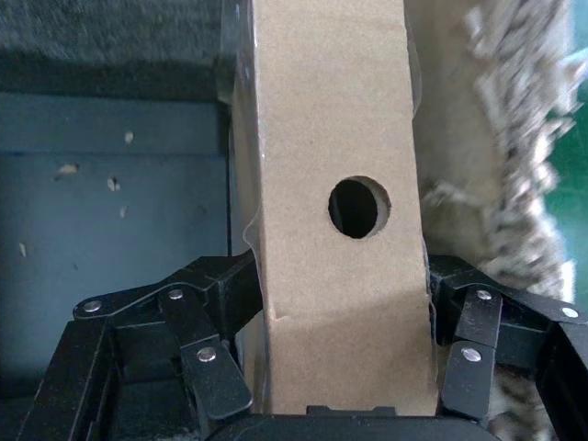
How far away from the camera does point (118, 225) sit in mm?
299

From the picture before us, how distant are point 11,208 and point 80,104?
3.42 inches

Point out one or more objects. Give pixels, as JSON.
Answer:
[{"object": "cardboard box", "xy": [334, 183]}]

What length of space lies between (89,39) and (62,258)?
0.498 ft

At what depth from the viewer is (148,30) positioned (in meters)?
0.231

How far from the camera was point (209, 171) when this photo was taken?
314 millimetres

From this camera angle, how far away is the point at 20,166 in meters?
0.284

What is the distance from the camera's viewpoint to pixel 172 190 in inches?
12.10

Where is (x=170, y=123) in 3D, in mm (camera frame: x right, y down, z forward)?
(-91, -72, 300)

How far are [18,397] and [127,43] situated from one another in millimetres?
261

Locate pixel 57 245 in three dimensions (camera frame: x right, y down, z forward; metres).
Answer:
(-0.169, 0.018, 0.290)

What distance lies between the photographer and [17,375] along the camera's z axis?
0.292 m

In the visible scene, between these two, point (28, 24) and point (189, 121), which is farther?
point (189, 121)

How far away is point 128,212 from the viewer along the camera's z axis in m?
0.300

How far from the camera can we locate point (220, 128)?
0.315m

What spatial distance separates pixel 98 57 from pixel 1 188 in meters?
0.125
